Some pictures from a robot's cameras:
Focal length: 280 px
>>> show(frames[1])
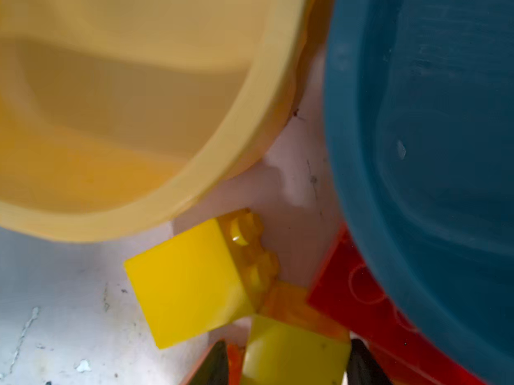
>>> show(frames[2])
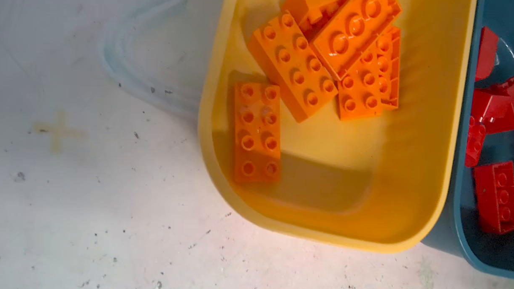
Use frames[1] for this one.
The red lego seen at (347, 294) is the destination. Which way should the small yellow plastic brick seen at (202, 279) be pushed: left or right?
right
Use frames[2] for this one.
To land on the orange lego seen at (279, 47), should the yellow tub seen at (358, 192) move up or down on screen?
up
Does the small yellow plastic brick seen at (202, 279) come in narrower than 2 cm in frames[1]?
no
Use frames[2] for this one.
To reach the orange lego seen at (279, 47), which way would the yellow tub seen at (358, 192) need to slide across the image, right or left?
left
